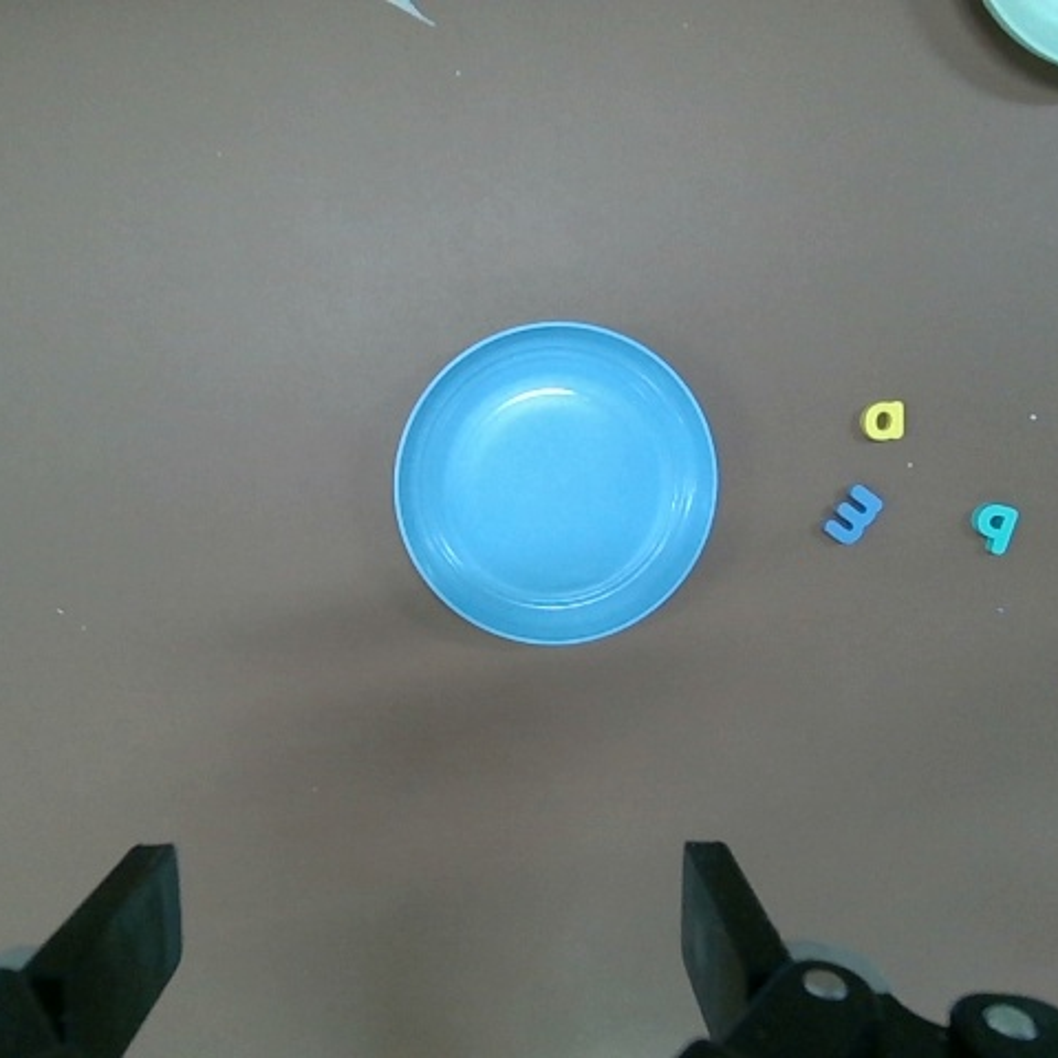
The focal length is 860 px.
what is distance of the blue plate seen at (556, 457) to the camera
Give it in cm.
53.5
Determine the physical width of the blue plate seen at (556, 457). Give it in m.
0.197
